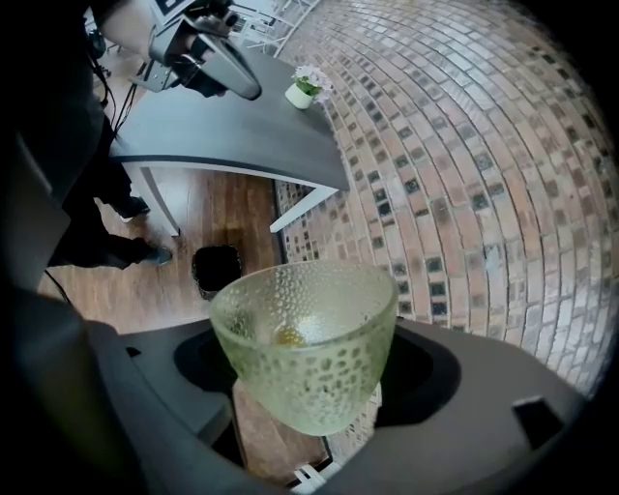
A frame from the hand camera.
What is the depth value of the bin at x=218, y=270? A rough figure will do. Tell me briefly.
About 0.84 metres.

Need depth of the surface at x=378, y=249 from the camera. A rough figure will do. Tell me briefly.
Close to 0.53 metres.

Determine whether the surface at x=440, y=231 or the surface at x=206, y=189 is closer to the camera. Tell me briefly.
Pretty sure it's the surface at x=440, y=231.

